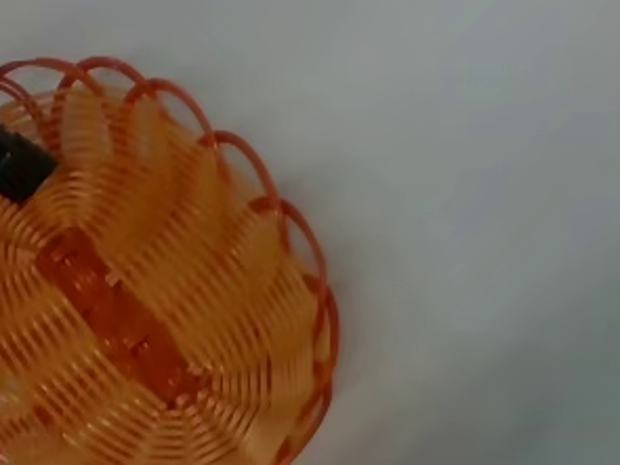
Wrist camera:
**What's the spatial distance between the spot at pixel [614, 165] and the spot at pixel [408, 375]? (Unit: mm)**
about 78mm

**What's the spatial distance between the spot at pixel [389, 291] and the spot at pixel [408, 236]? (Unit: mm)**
about 16mm

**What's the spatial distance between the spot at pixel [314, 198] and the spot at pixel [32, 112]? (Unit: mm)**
about 82mm

